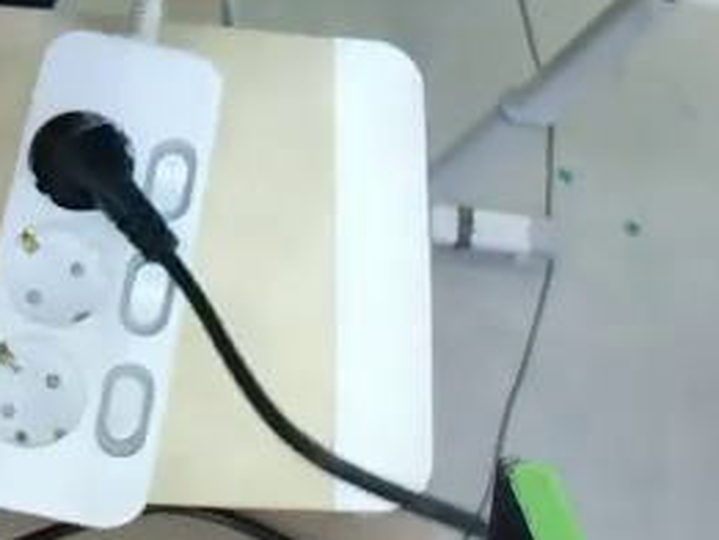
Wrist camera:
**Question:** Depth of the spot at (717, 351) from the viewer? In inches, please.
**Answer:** Roughly 62 in

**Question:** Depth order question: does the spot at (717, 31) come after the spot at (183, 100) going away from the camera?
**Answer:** Yes

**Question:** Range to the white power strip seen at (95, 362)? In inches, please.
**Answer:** Roughly 13 in

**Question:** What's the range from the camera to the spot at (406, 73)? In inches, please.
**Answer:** Roughly 17 in

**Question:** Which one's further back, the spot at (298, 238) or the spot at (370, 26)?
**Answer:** The spot at (370, 26)

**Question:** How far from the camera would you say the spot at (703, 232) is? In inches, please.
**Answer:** Roughly 64 in

